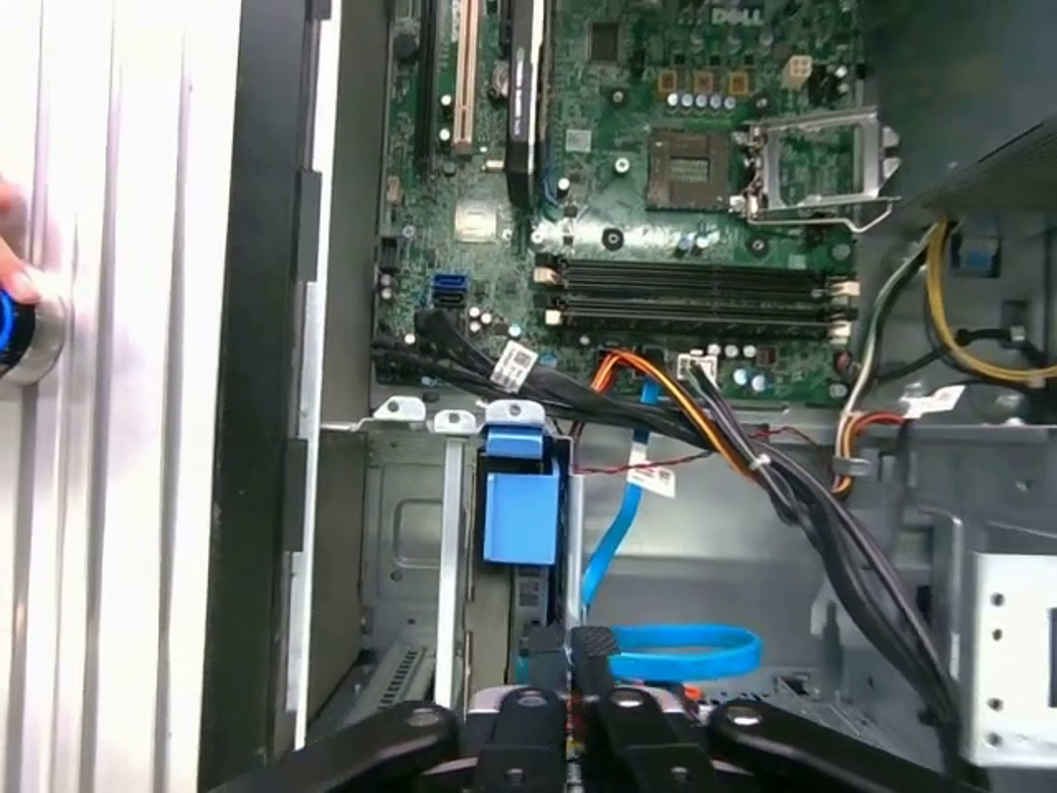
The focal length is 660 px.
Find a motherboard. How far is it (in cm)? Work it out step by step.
Position in the image: (570, 182)
Edge pixels: (383, 184), (825, 202)
Span in pixels = √((825 − 383)² + (202 − 184)²) = 442 px
Physical span ≈ 22.1 cm
Depth = focal length × physical span ÷ span in pixels = 660 × 22.1 ÷ 442 = 33.0 cm
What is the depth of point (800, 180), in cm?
33.6
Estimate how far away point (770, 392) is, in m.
0.33
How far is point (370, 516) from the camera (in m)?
0.35
